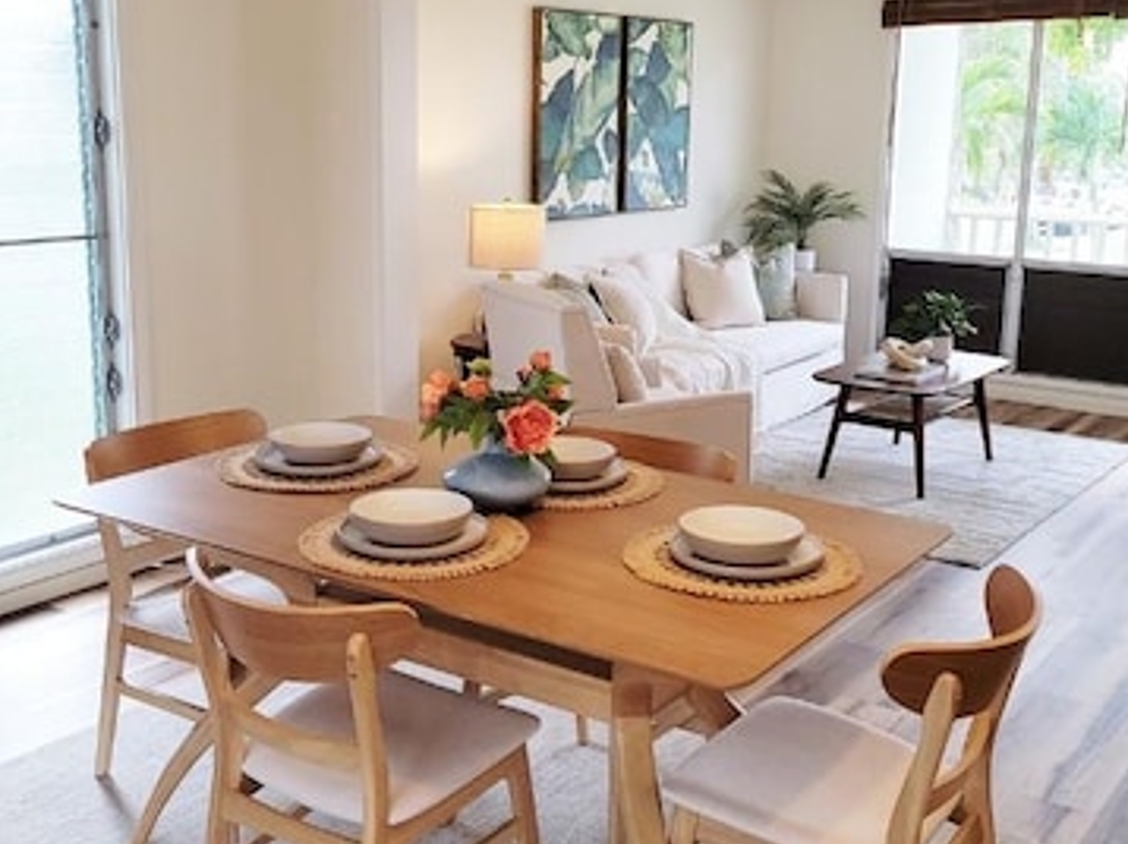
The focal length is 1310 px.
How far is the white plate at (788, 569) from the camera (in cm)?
218.4
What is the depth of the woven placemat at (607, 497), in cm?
259.9
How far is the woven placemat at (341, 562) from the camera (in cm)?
225.4
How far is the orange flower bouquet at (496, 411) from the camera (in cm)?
244.7
